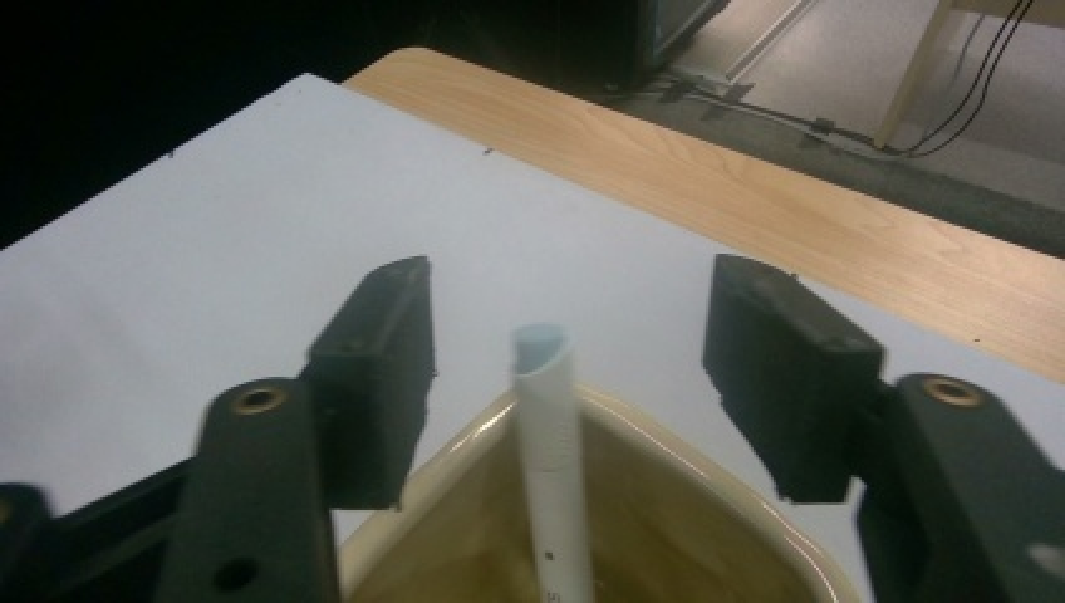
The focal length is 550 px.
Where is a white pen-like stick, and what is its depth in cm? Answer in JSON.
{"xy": [553, 463], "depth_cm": 11.0}
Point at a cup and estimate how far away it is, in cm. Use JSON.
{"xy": [679, 528], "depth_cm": 12.6}
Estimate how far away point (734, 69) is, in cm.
164.0
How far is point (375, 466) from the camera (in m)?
0.079
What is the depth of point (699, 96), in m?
1.566
